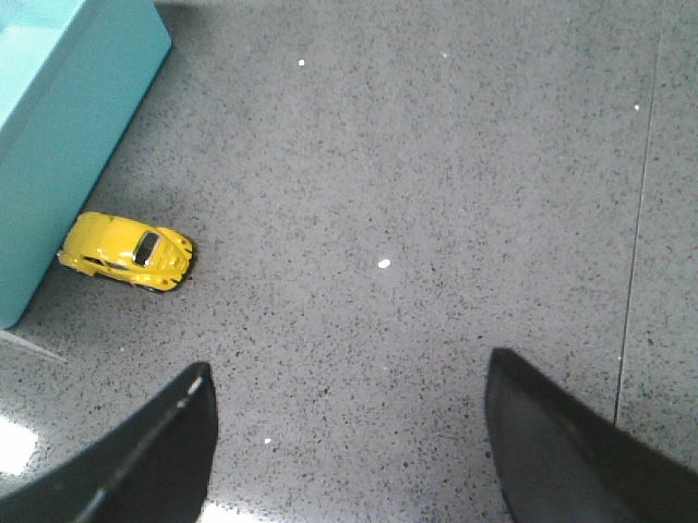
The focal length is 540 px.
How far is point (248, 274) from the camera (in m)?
0.394
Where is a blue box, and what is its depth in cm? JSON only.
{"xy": [81, 60], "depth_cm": 41.5}
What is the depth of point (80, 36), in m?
0.409
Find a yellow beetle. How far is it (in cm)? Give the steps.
Position in the image: (124, 250)
Opposite edges: (66, 236), (187, 266)
Apparent size = sqrt((187 - 66)**2 + (266 - 236)**2) = 125 px
Physical size ~ 9.7 cm
Distance = focal length * physical size / apparent size = 540 * 9.7 / 125 = 41.9 cm
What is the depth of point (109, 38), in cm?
43.9
